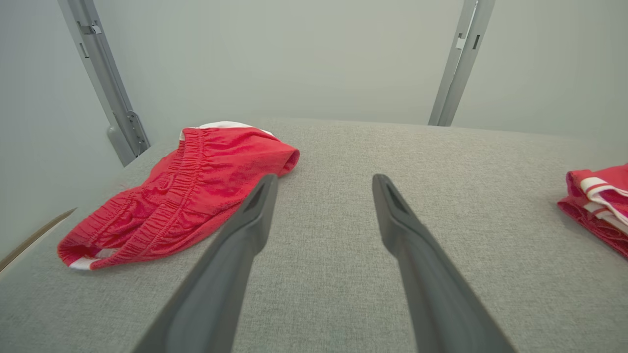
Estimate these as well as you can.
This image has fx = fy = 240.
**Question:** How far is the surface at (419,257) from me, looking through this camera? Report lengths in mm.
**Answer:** It's about 68 millimeters away.

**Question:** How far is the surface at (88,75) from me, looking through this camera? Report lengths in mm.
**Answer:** It's about 583 millimeters away.

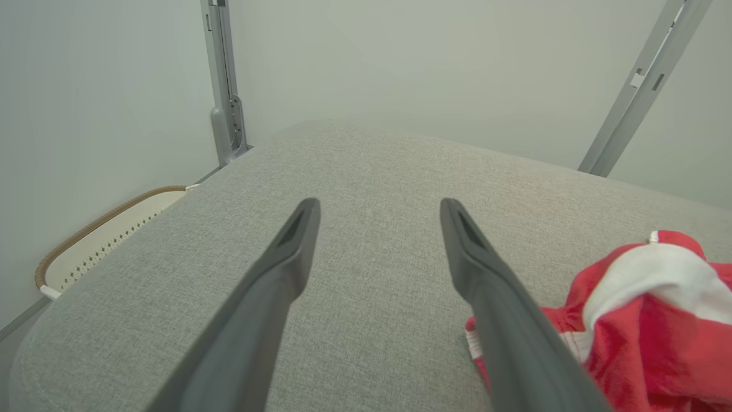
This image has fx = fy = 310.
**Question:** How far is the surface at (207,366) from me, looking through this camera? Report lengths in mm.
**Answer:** It's about 59 millimeters away.

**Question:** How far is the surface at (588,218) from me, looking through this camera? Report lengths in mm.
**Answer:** It's about 342 millimeters away.

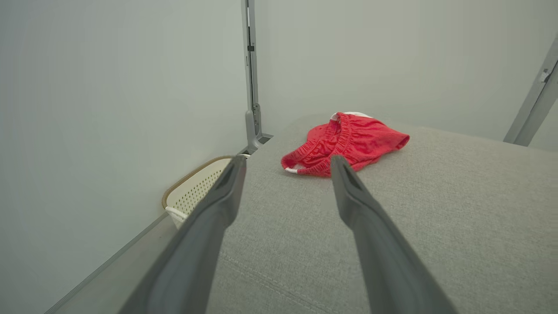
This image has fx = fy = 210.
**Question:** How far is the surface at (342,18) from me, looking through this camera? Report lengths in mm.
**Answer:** It's about 738 millimeters away.

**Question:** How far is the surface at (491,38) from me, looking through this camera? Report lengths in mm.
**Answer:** It's about 589 millimeters away.

